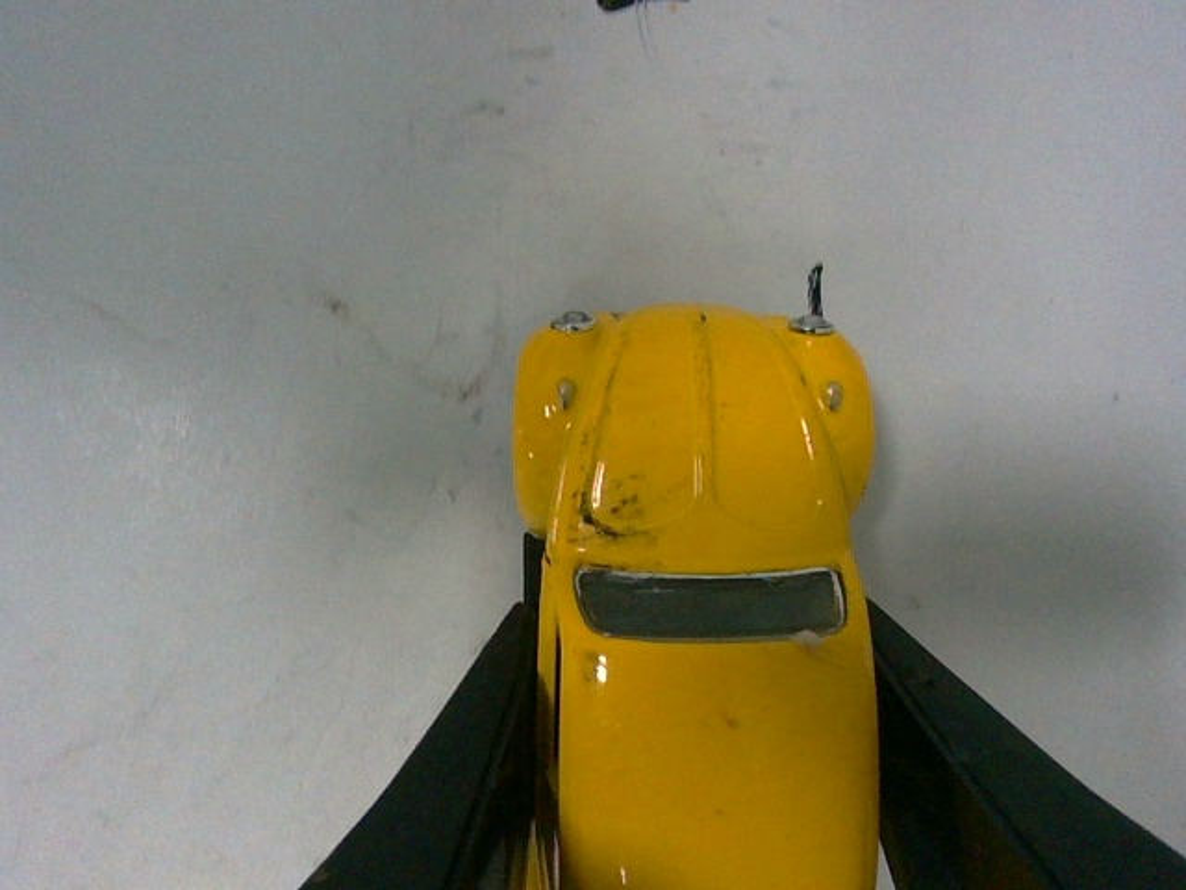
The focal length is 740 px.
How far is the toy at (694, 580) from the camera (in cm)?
8.3
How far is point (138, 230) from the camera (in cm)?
10.5
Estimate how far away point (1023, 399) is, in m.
0.119
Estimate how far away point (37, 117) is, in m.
0.104
